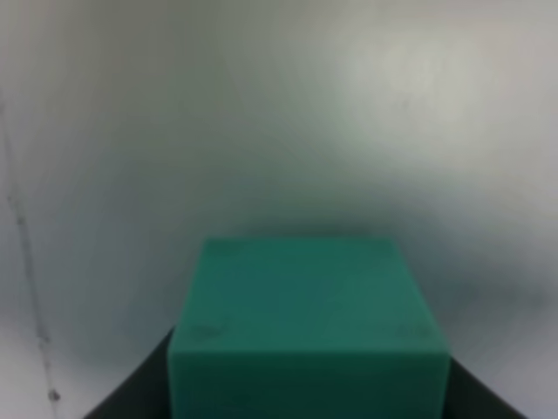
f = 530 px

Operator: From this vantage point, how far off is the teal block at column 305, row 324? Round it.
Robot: I'd say 9 cm.
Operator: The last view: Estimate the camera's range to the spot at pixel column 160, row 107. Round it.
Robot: Roughly 11 cm.
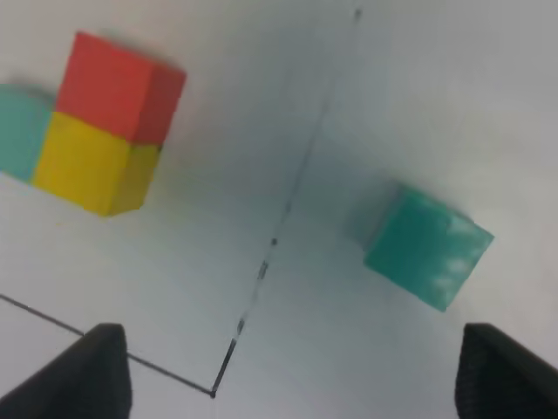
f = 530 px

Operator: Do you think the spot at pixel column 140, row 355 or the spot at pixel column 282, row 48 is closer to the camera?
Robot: The spot at pixel column 282, row 48 is in front.
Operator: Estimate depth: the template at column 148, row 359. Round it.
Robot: Somewhere near 30 cm.
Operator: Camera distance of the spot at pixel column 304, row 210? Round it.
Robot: I'd say 27 cm.
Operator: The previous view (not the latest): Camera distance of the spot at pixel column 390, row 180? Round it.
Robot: Maybe 11 cm.
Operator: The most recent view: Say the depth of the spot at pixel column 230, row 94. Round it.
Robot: About 27 cm.
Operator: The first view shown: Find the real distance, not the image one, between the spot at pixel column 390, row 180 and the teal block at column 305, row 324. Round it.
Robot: My estimate is 4 cm.
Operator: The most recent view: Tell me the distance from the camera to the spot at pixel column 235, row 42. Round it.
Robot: I'd say 26 cm.
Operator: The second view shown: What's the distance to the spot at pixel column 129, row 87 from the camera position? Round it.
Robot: It's about 26 cm away.
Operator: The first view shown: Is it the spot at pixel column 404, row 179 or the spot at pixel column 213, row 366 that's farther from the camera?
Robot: The spot at pixel column 404, row 179, it's more distant.
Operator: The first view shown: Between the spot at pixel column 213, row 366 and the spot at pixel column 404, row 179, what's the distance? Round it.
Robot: About 6 cm, straight-line.
